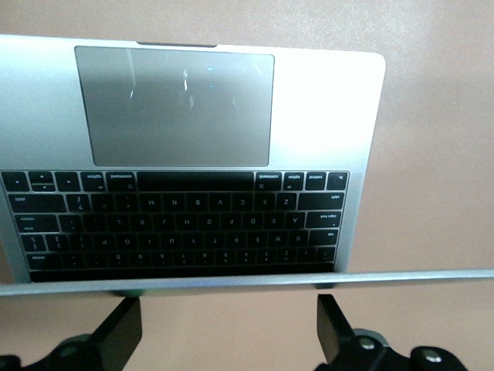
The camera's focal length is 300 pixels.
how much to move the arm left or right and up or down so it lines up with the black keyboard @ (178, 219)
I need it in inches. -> left 1.9; up 1.1
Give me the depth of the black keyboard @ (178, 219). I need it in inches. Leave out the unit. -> 9.9
